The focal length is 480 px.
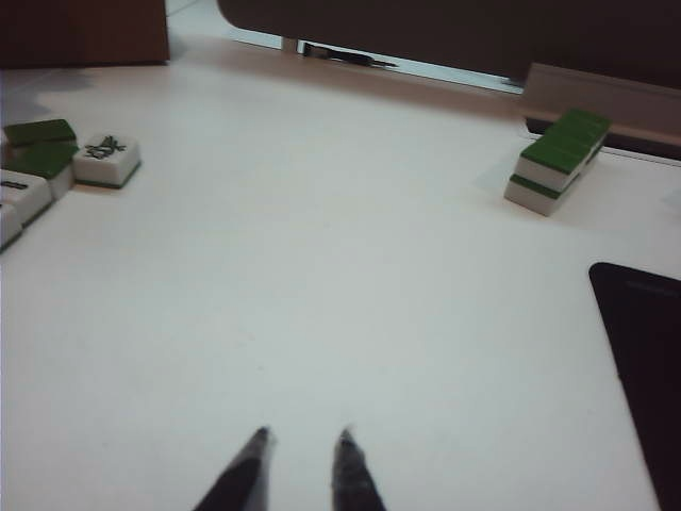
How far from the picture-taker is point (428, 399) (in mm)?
250

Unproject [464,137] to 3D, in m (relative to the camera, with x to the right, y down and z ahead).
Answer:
(0.126, -0.130, 0.529)

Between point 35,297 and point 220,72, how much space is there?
0.396 meters

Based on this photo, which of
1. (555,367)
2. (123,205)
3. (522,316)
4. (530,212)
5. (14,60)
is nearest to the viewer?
(555,367)

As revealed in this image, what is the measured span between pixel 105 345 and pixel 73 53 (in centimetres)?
41.3

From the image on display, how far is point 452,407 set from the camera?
24.8cm

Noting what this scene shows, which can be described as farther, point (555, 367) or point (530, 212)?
point (530, 212)

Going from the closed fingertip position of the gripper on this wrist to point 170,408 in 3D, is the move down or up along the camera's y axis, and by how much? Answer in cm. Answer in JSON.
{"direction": "down", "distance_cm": 3.2}

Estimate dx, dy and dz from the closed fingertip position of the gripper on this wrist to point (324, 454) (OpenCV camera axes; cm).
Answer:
(-0.2, 5.1, 12.3)

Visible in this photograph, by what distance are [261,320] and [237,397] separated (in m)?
0.052

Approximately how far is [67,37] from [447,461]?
54.5cm

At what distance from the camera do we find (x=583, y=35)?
0.601m

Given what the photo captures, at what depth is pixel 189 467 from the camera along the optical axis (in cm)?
20.5

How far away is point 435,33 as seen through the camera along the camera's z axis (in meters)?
0.627

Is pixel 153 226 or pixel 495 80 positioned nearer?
pixel 153 226

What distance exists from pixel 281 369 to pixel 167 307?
7.7 cm

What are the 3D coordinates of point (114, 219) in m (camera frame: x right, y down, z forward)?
(-0.159, -0.025, 0.329)

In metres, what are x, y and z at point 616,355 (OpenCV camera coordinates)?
(0.160, 0.059, 0.292)

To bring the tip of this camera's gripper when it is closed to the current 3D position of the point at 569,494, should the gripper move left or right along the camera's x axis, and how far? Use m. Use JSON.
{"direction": "right", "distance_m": 0.109}

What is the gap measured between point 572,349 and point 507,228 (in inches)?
5.04

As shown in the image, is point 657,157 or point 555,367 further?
point 657,157

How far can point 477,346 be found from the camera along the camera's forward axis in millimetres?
284

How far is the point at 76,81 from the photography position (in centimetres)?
50.0

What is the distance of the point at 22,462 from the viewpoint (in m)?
0.196

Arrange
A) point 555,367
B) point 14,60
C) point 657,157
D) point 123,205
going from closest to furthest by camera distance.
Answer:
point 555,367, point 123,205, point 14,60, point 657,157

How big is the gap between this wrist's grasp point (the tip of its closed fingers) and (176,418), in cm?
14.9

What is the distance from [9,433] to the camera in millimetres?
205
